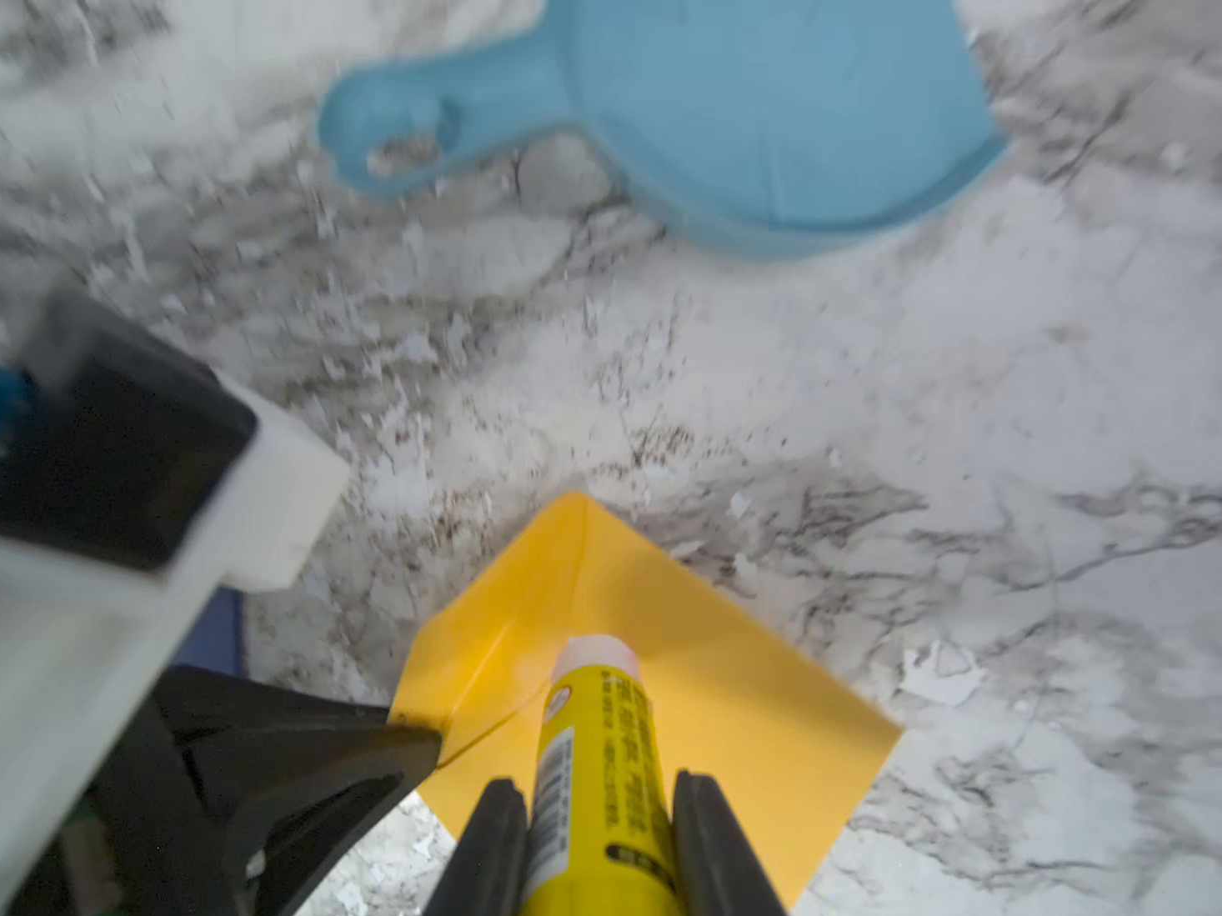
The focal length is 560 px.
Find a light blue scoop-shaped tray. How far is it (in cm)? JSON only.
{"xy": [784, 122], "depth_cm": 18.6}
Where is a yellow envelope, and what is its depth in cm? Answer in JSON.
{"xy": [757, 720], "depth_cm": 14.9}
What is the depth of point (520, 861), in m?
0.076
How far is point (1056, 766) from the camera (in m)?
0.178
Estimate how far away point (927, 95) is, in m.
0.183
